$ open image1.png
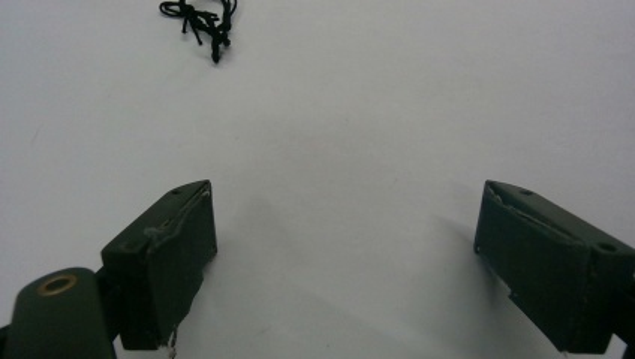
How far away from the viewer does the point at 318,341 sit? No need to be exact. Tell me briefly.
Depth: 9 cm.

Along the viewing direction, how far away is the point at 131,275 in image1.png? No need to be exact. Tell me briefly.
Roughly 6 cm.

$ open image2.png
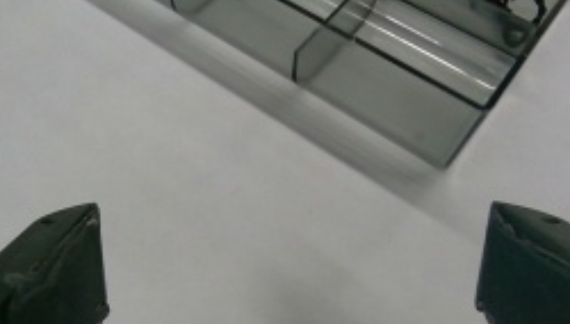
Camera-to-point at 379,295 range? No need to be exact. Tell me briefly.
That's 16 cm.

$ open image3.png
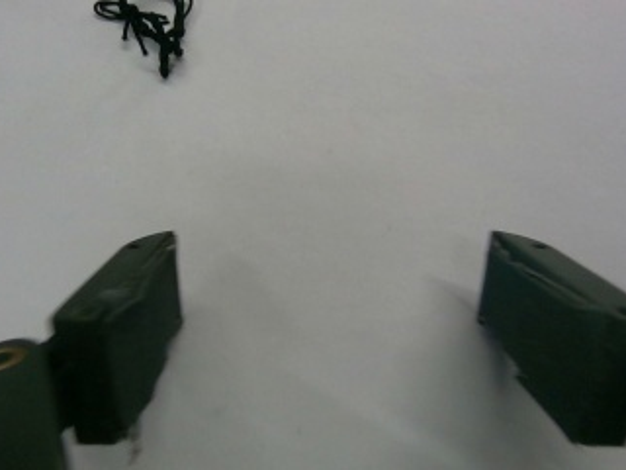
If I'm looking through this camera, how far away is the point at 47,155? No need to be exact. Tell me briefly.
13 cm, roughly.

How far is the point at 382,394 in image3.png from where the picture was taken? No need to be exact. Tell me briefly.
Looks like 10 cm.

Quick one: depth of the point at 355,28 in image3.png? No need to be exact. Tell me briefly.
It's 18 cm away.

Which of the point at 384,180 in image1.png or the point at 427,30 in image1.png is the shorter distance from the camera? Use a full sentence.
The point at 384,180 in image1.png is closer to the camera.

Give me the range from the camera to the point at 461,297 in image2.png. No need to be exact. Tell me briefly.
16 cm.

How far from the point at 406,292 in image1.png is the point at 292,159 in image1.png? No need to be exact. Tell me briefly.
Roughly 6 cm in a straight line.

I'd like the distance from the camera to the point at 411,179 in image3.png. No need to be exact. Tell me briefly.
14 cm, roughly.

